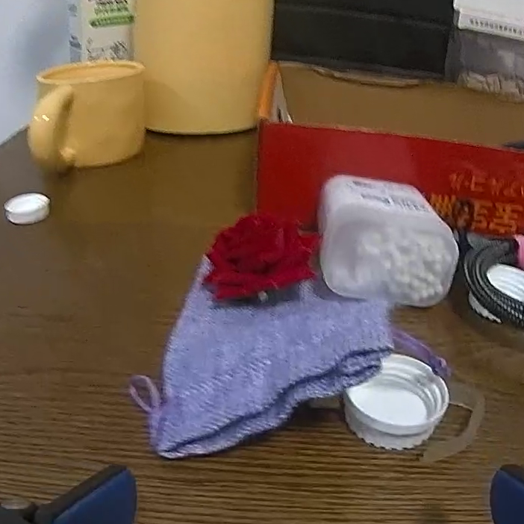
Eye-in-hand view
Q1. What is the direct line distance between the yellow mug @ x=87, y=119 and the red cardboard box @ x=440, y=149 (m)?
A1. 0.277 m

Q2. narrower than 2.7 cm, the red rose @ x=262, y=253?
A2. Nope

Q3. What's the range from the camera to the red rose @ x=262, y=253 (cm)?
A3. 26.2 cm

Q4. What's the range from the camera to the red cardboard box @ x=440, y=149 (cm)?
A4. 31.8 cm

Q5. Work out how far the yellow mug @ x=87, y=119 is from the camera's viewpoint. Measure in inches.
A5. 15.7 in

